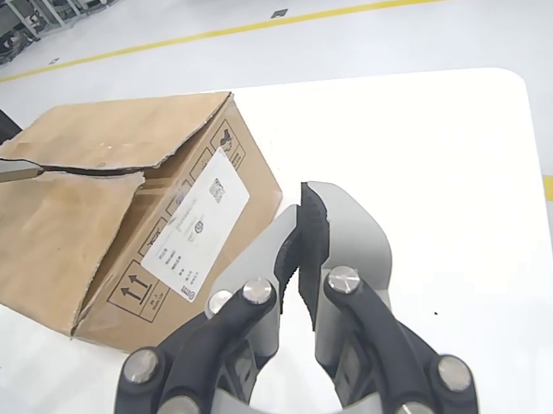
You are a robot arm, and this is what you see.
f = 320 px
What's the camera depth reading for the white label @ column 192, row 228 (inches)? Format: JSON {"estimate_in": 11.2}
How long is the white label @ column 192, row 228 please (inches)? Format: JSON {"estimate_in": 4.9}
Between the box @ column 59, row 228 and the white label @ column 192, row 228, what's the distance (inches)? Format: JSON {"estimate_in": 4.1}
